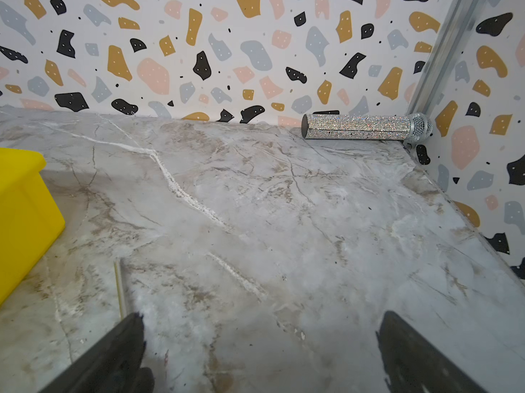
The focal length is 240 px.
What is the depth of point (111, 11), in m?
0.386
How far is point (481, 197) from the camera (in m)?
0.347
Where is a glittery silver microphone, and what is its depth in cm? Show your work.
Position in the image: (409, 128)
Endpoints: (301, 128), (432, 128)
Apparent size = 432 − 301 = 131 px
True size ≈ 22.8 cm
Distance from the camera = focal length × true size ÷ apparent size = 240 × 22.8 ÷ 131 = 41.8 cm
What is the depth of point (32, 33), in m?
0.402
